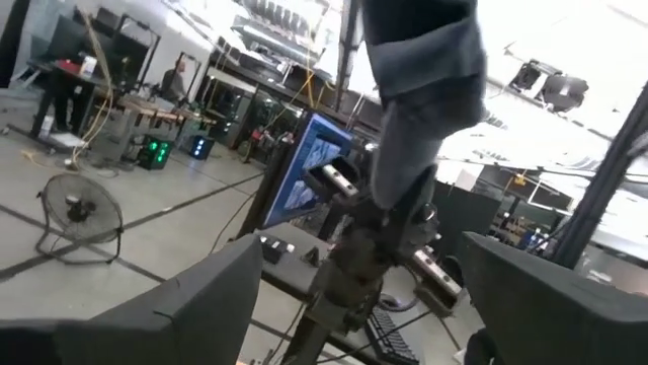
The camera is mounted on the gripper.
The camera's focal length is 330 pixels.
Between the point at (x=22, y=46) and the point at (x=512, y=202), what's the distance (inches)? 264.7 inches
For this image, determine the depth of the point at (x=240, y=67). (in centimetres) 538.4 centimetres
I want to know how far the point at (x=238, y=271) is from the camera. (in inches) 3.3 inches
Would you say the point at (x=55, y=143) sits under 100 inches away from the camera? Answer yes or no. No
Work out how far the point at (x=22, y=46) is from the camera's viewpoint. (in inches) 157.0 inches
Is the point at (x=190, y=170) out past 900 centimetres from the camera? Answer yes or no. No
